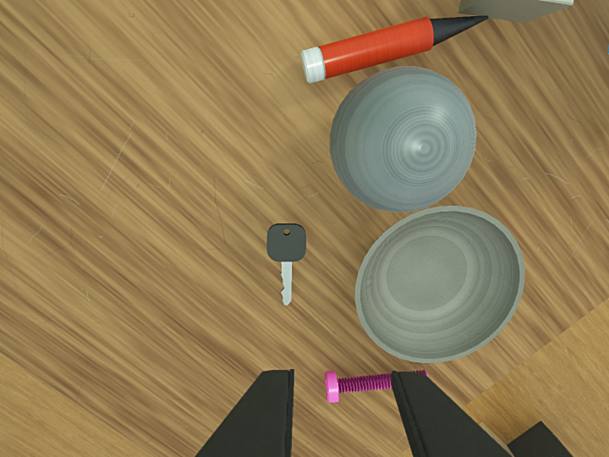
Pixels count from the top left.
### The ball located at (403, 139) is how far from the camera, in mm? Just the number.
149

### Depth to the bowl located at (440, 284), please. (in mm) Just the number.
238

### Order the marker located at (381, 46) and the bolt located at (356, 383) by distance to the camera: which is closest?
marker

